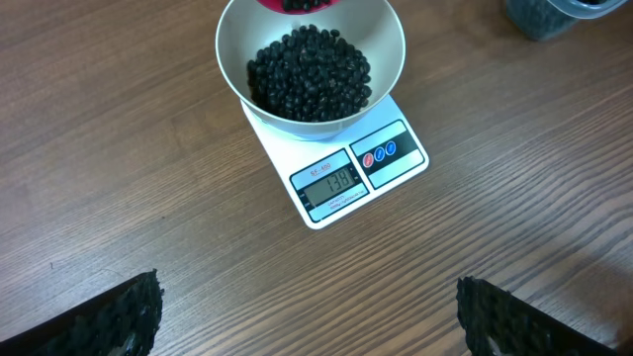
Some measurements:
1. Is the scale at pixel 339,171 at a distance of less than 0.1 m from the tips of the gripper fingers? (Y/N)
N
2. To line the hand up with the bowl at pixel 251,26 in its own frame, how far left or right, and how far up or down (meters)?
left by 0.066 m, up by 0.069 m
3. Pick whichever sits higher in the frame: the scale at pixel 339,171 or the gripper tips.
the scale at pixel 339,171
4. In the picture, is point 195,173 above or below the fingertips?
above
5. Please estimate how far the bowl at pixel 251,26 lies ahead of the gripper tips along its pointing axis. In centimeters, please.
28.1 cm
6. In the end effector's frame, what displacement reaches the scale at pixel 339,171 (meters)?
right by 0.023 m, down by 0.068 m, forward by 0.234 m
